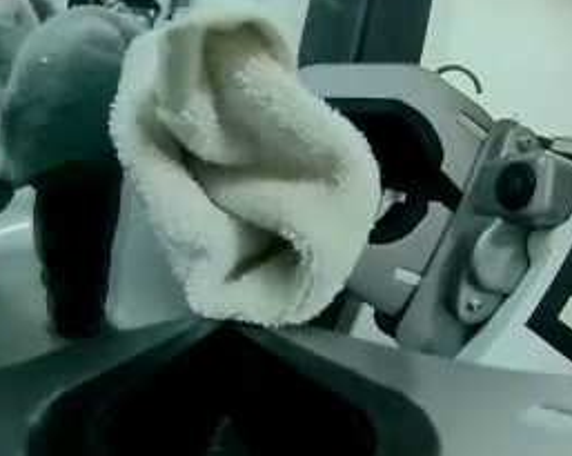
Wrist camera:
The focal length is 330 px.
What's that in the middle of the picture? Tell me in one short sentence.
It is a crumpled, fluffy cream-coloured cloth.
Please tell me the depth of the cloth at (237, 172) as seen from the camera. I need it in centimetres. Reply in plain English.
That's 8.2 cm.
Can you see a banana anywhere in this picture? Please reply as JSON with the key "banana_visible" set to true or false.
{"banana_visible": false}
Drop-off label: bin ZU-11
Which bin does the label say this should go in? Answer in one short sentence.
It should go in bin ZU-11.
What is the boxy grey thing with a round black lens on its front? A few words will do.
A small camera
